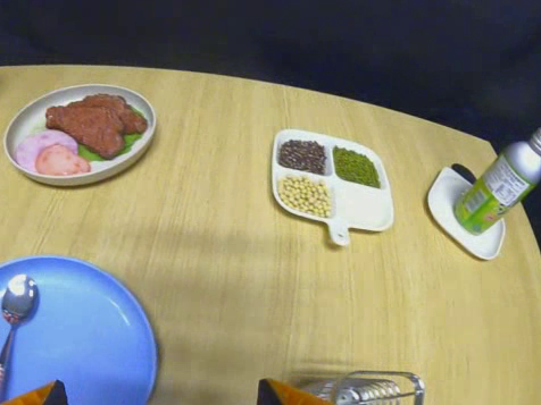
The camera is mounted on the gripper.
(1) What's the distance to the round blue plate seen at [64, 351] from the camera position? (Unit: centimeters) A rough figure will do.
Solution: 26
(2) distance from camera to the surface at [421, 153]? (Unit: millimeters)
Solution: 573
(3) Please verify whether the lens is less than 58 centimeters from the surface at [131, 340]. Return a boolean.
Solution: true
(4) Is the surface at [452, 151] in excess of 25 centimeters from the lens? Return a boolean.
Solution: true
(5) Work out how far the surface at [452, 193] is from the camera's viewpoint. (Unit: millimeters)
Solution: 508
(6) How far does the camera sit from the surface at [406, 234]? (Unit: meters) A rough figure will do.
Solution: 0.45
